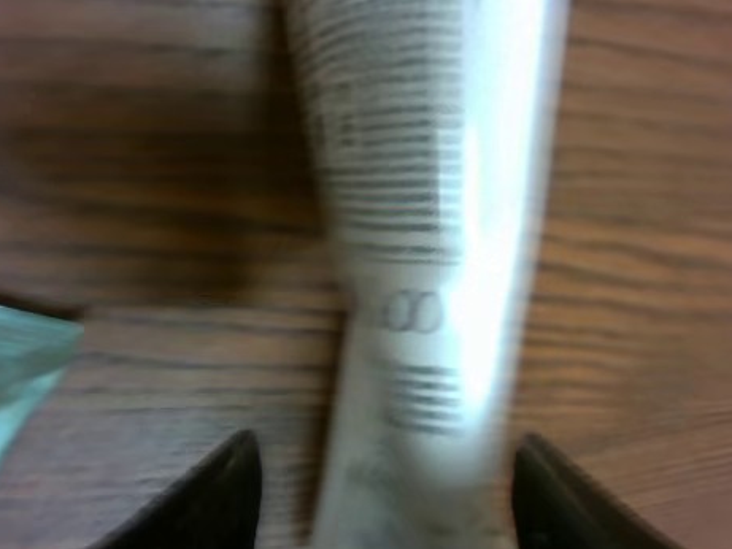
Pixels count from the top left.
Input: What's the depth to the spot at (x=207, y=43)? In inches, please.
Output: 4 in
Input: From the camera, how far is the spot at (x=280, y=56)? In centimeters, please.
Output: 11 cm
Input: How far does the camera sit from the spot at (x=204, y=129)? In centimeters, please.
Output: 11 cm
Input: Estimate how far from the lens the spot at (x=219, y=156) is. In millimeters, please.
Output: 112 mm
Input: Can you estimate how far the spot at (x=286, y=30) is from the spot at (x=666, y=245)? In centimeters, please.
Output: 13 cm
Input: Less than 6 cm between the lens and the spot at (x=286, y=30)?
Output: No
